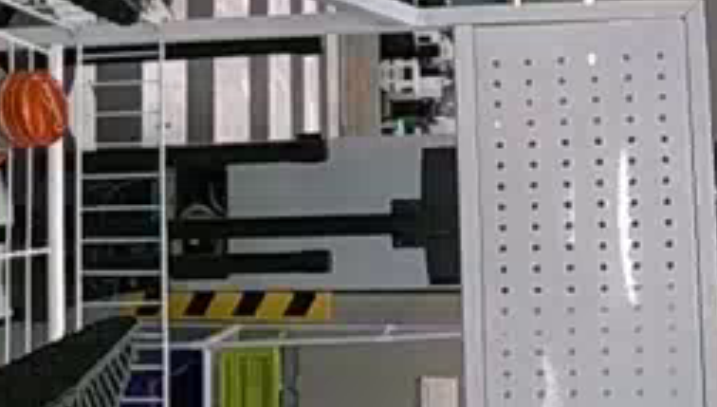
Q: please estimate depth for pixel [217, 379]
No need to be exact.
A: That's 75 in.
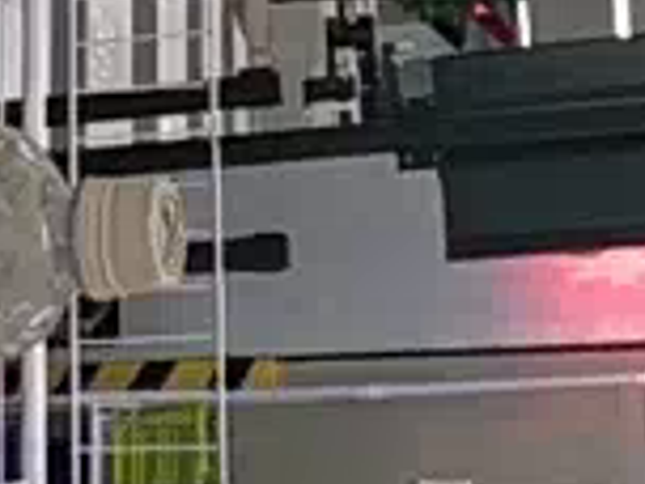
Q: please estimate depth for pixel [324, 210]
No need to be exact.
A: That's 86 in.
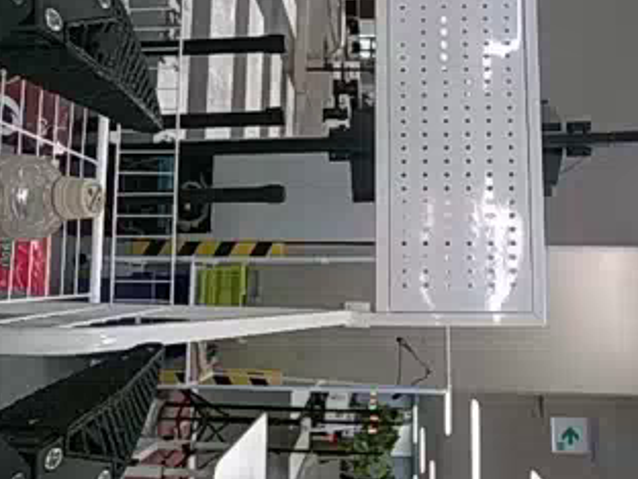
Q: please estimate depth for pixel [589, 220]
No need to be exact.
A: That's 106 in.
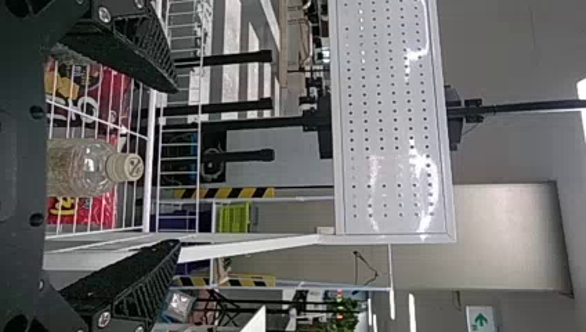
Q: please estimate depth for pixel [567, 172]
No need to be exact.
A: That's 73 in.
